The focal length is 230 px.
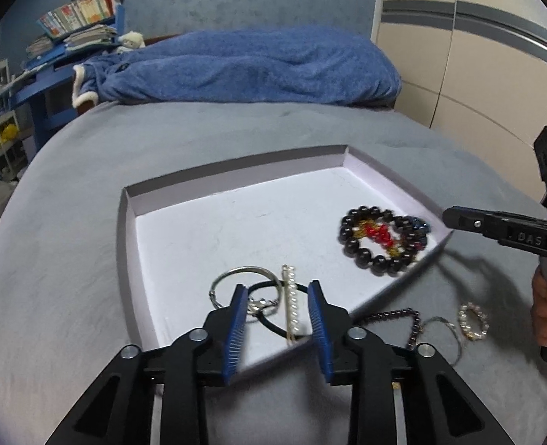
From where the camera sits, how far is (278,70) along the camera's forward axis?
0.793 metres

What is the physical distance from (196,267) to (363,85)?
95.9 centimetres

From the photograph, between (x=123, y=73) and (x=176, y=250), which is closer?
(x=176, y=250)

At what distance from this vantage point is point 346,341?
0.072 meters

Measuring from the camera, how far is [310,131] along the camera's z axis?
1.557 feet

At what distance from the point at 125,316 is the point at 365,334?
115 millimetres

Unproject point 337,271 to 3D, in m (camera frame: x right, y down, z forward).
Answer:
(0.052, 0.040, 0.182)

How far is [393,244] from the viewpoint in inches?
7.97

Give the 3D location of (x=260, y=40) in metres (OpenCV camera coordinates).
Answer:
(-0.063, -0.848, 0.846)

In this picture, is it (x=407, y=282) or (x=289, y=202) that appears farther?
(x=289, y=202)

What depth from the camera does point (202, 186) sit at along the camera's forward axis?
0.240 metres

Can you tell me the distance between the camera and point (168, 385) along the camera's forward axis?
0.050 m

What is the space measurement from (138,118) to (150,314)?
0.607 m

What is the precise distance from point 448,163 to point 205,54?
1.020 meters

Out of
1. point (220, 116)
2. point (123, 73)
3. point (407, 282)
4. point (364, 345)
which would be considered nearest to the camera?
point (364, 345)

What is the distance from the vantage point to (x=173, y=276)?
165mm

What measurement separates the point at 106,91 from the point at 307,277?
3.076 ft

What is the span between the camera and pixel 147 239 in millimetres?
191

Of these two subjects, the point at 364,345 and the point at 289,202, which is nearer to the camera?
the point at 364,345

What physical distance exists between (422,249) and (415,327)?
0.095m

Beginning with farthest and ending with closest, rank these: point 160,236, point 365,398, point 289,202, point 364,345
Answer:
point 289,202, point 160,236, point 364,345, point 365,398

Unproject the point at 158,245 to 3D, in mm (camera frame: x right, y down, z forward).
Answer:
(-101, 20, 188)

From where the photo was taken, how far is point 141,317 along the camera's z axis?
11.9 cm
